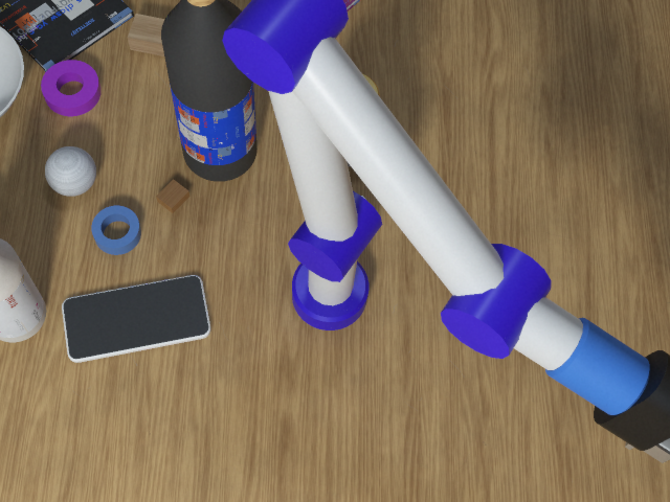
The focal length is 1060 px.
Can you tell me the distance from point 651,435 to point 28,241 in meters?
0.709

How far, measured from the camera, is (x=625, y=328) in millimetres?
1188

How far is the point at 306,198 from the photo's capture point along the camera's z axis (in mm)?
944

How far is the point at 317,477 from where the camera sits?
110.7 cm

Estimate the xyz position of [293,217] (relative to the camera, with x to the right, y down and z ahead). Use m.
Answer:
(-0.048, -0.039, 1.228)

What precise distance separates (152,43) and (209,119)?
0.227 m

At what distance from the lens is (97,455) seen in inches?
43.61

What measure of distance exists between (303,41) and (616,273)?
1.975 feet

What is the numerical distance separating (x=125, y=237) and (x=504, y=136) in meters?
0.467

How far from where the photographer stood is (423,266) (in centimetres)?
120.9

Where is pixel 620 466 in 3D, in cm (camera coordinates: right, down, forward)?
(30.4, 23.0, 112.4)

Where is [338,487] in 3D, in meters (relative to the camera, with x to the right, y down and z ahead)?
(0.004, 0.247, 1.103)

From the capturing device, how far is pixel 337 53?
777 millimetres

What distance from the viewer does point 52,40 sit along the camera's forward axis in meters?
1.299

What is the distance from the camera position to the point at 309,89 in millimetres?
777

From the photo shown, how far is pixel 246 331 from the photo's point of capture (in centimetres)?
116.9

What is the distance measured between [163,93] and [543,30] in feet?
1.595

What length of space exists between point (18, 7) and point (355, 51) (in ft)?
1.379
